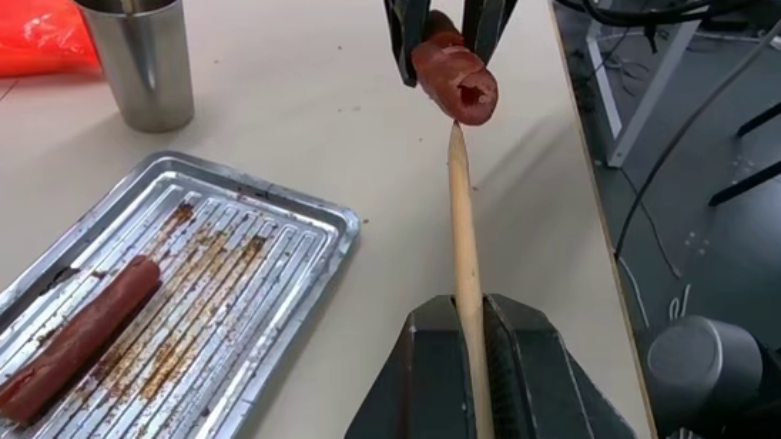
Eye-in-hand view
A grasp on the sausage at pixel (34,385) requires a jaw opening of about 0.7 in.
